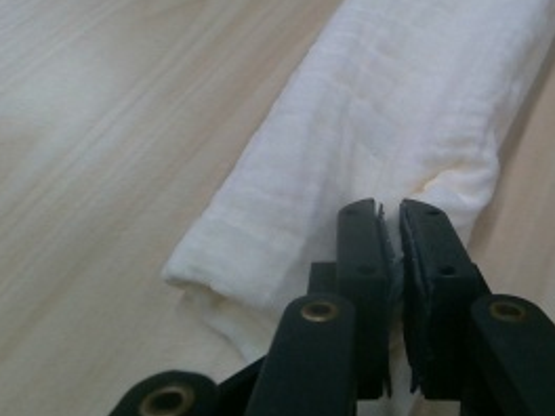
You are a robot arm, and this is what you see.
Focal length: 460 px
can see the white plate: false
deeper of the spot at pixel (507, 255) and the spot at pixel (3, 158): spot at pixel (3, 158)
cloth pixel: (404, 95)
